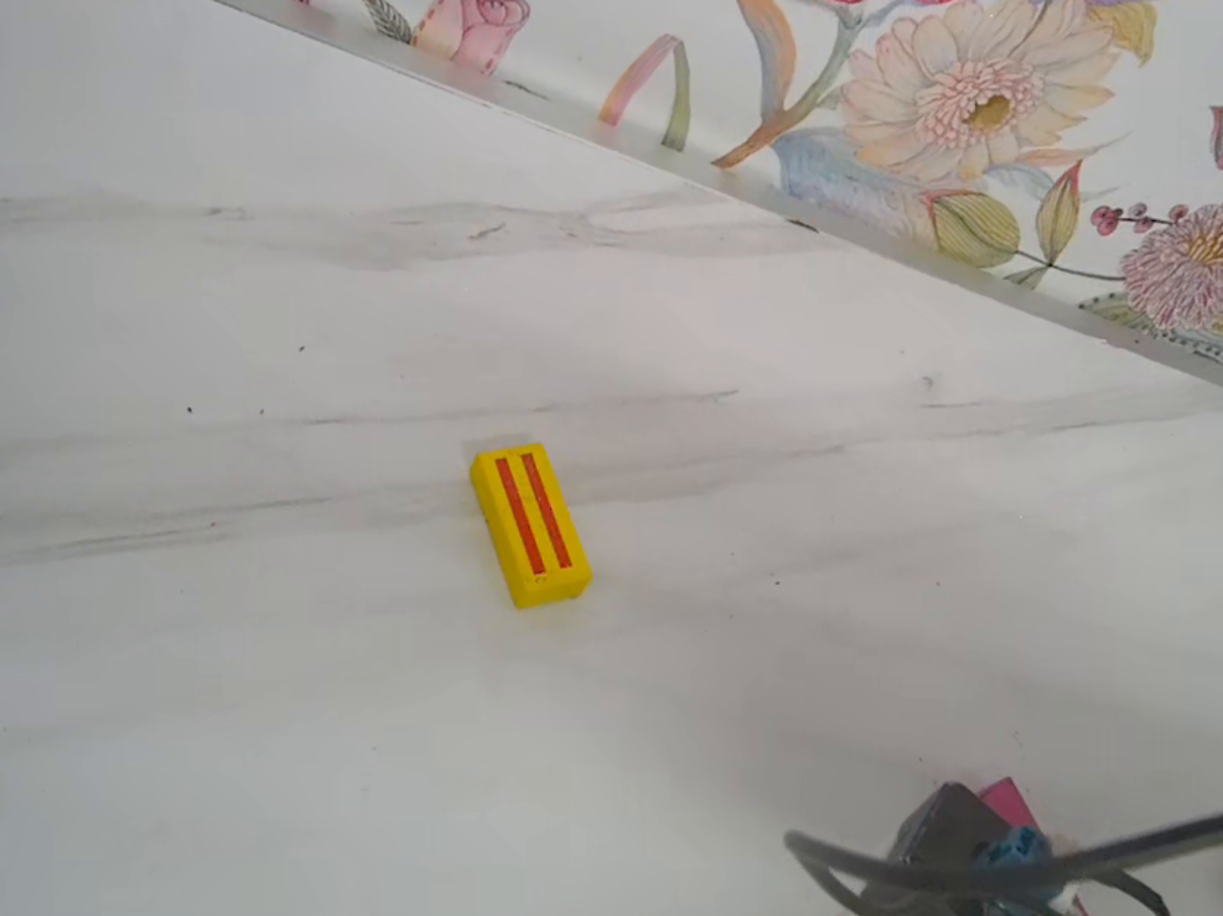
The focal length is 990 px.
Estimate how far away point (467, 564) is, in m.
0.37
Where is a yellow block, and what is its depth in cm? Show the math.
Location: (534, 531)
Endpoints: (502, 450), (558, 600)
Size in the image = sqrt((558 - 502)^2 + (600 - 450)^2) = 160 px
True size ≈ 5.9 cm
Distance = focal length * true size / size in the image = 990 * 5.9 / 160 = 36.5 cm
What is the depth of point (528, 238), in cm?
46.3
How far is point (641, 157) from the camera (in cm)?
56.8
